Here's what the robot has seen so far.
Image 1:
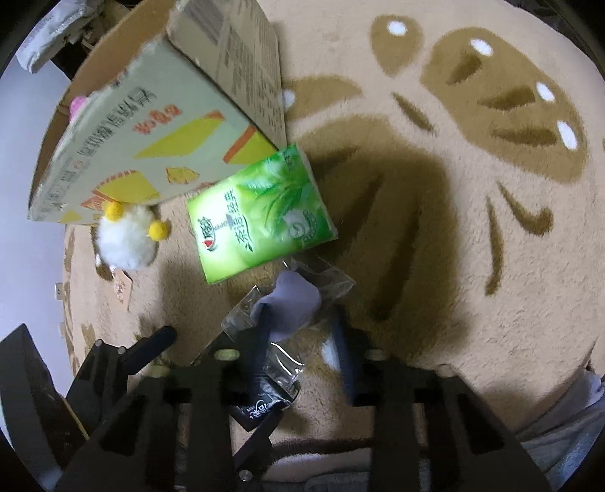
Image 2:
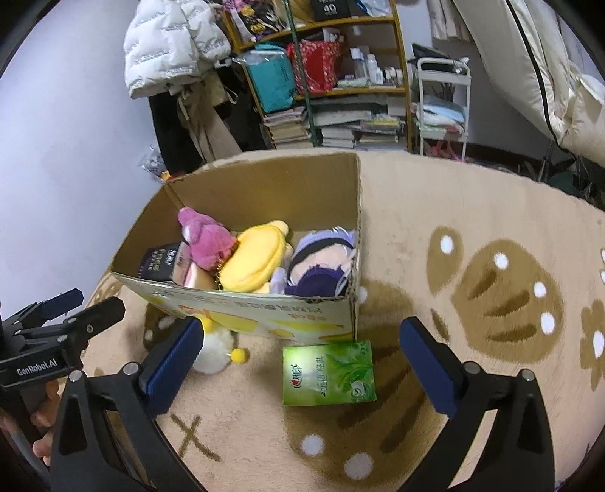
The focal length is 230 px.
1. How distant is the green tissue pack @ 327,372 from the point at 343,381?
1.5 centimeters
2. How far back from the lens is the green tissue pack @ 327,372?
16.9 centimeters
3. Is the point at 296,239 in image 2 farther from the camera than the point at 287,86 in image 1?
yep
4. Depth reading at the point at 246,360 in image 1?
7.8 centimeters
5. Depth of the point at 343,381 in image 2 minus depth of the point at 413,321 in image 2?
6.3 centimeters
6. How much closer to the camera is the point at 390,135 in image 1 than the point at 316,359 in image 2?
5.7 centimeters
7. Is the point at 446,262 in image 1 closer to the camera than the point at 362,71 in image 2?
yep
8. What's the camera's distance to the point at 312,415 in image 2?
17.2 centimeters
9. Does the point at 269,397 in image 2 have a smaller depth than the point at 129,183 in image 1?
nope
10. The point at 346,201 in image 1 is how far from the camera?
12.9 centimeters
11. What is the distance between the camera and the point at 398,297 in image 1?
11.9 centimeters
